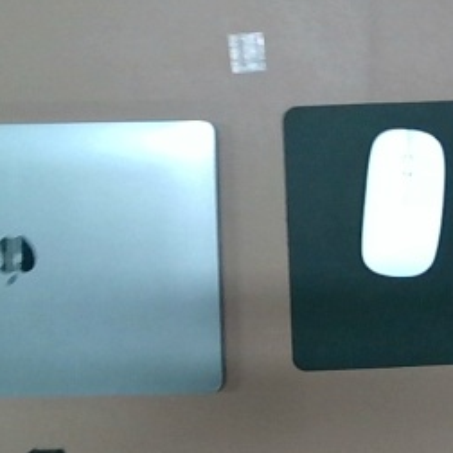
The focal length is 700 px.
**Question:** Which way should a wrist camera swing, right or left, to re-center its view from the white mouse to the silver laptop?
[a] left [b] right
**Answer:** a

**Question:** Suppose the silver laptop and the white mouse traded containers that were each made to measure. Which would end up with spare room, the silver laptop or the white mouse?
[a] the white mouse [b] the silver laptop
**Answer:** a

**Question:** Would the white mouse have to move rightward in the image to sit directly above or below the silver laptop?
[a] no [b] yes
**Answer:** a

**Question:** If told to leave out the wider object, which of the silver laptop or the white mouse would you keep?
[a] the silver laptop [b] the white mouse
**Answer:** b

